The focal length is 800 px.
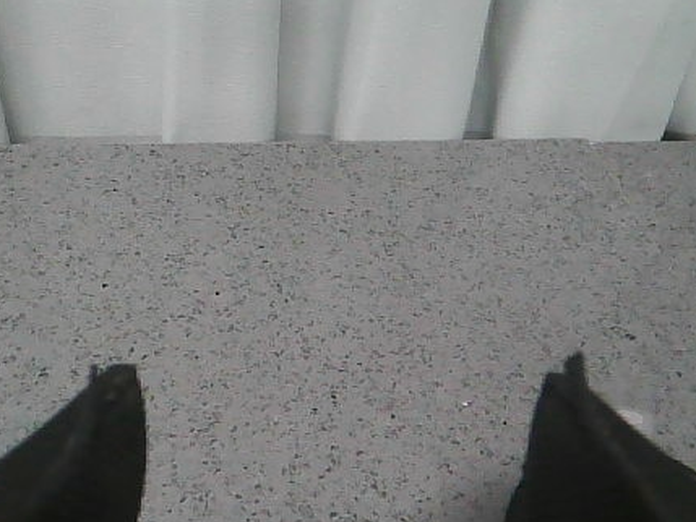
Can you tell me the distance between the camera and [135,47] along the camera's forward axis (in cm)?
45.2

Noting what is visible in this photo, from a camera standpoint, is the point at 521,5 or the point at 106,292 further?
the point at 521,5

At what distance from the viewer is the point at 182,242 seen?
43.6 cm

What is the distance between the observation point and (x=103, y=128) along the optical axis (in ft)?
1.624

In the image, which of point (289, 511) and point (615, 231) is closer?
point (289, 511)

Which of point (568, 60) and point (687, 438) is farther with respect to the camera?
point (568, 60)

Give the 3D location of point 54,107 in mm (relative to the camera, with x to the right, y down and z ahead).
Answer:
(-179, -94, 484)

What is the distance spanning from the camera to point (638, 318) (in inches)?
17.93

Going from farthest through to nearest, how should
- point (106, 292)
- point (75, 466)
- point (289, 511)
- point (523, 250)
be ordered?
point (523, 250), point (106, 292), point (289, 511), point (75, 466)

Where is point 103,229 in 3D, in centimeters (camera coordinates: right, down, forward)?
(-13.2, -1.7, 43.2)

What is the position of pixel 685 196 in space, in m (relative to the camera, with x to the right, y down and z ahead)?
(0.225, -0.043, 0.535)

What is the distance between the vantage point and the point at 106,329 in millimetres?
391

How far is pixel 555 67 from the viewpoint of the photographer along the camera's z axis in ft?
1.671

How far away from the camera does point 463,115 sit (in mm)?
530

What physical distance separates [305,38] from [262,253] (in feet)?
0.452

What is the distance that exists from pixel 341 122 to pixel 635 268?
0.661ft

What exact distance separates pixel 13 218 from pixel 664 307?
0.364 m

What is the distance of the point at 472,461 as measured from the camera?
379 mm

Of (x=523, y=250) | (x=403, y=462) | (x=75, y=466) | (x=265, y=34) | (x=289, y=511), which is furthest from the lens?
(x=523, y=250)

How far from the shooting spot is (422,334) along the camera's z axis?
0.422 metres

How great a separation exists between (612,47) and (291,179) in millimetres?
218

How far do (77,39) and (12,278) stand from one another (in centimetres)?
14.4

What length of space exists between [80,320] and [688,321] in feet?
1.079
